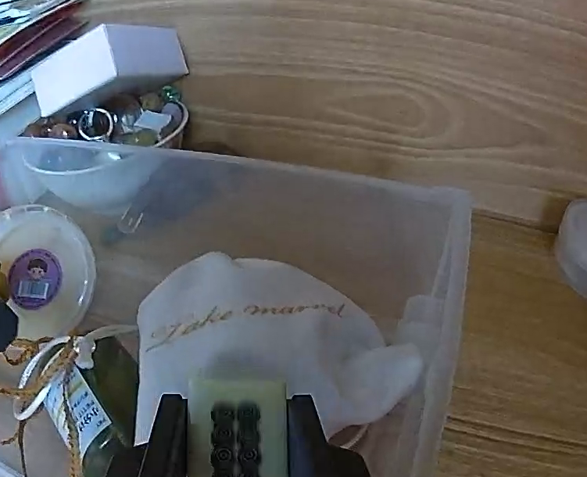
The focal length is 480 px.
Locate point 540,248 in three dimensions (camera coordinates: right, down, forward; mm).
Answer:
(157, 2, 279)

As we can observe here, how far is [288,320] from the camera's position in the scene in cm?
15.4

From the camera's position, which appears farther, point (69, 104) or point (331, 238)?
point (69, 104)

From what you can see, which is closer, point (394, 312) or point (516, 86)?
point (394, 312)

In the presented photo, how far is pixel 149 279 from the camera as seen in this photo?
25.4 cm

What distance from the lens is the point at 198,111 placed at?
32.6 cm

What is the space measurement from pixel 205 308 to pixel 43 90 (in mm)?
202

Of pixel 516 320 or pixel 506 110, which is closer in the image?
pixel 516 320

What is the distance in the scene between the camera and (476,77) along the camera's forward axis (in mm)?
257

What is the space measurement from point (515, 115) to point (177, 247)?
211 mm

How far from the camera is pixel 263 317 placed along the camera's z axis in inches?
6.03

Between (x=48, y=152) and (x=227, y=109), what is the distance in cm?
12.5

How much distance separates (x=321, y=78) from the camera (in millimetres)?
289

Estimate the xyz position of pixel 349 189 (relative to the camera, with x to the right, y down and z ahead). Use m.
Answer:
(0.023, -0.020, 0.196)

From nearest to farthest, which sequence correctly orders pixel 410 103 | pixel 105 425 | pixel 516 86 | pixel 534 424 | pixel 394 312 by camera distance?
1. pixel 105 425
2. pixel 534 424
3. pixel 394 312
4. pixel 516 86
5. pixel 410 103

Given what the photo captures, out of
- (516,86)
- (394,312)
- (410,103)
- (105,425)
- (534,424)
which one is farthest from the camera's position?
(410,103)

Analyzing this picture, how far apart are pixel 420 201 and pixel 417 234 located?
0.016 meters

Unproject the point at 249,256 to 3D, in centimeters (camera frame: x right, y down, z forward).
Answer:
(-2.1, 0.9, 23.6)

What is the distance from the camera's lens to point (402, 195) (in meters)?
0.189

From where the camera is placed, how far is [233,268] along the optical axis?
175mm

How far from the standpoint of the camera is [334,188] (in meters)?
0.198

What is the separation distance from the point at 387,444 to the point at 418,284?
72 millimetres

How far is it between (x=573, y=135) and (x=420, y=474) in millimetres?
241
